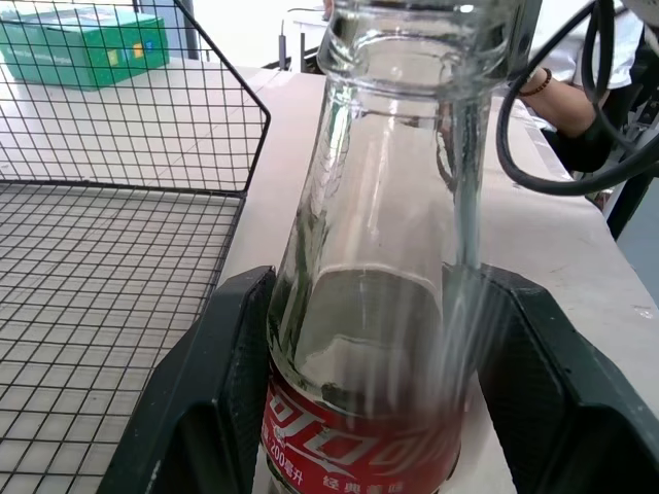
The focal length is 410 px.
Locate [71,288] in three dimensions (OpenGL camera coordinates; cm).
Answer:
(-15.4, -2.6, -24.2)

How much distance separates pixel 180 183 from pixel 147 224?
59mm

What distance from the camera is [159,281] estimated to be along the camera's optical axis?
25.1 cm

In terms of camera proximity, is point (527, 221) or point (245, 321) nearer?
point (245, 321)

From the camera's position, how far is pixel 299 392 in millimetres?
74

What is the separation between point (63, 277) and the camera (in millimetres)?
250

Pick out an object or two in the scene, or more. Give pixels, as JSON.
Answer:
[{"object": "bottle", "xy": [381, 308]}]

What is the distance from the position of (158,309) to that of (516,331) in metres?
0.208

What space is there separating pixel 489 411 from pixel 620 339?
0.205 m

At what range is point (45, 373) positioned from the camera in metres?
0.194

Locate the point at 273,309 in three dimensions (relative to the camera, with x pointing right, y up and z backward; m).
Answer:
(-0.011, -0.013, -0.081)

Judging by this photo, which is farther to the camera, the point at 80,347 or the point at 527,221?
the point at 527,221

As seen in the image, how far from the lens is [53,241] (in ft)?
0.915

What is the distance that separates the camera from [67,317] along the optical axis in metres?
0.224

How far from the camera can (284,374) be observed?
7.6 centimetres

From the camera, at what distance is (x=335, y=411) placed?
0.232 feet

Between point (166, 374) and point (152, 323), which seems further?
point (152, 323)

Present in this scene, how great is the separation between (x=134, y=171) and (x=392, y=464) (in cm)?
35.6
